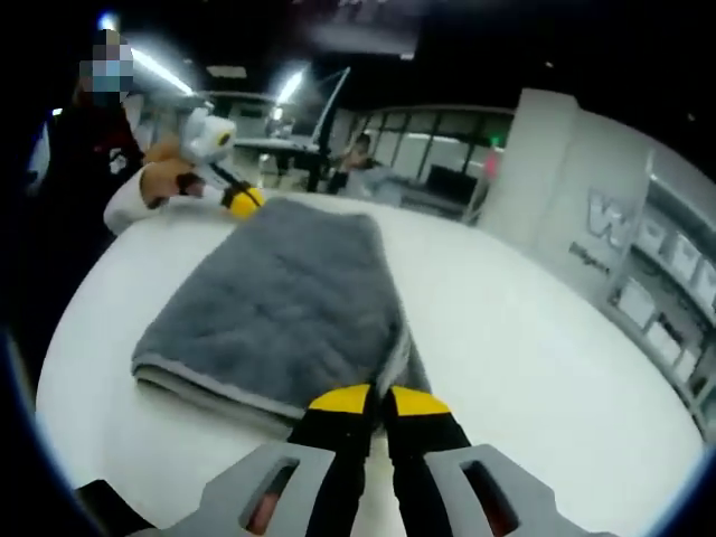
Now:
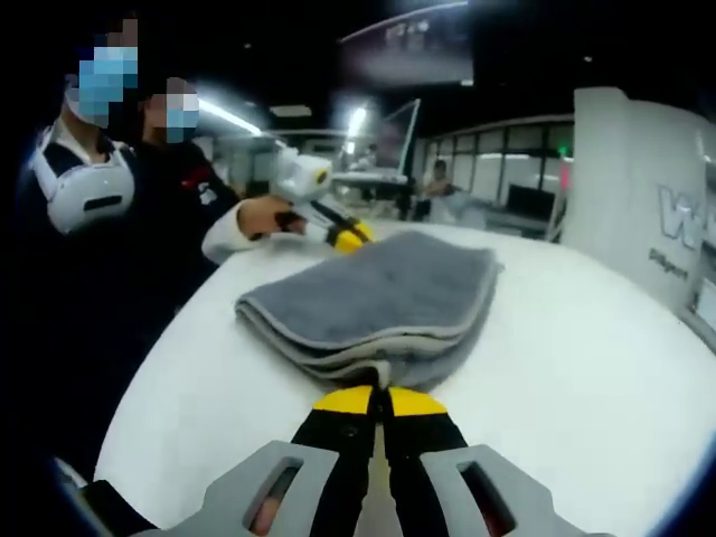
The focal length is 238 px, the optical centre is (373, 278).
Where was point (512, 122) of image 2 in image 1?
[449, 107]
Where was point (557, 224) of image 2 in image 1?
[476, 208]
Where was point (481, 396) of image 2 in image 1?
hidden
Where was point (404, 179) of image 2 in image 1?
[315, 148]
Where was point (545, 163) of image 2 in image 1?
[473, 150]
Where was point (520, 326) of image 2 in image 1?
[421, 318]
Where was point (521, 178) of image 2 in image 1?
[446, 160]
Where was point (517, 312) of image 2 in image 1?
[419, 302]
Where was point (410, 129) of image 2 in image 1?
[332, 97]
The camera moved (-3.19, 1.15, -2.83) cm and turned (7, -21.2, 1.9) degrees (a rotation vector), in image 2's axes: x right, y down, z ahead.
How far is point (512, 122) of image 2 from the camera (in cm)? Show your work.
Match in image 1: (449, 107)
Lens distortion: too large to triangulate
Depth by eye ≈ 279.9 cm
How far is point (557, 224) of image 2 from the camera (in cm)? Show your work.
Match in image 1: (476, 208)
Lens distortion: too large to triangulate
Depth by eye ≈ 193.1 cm
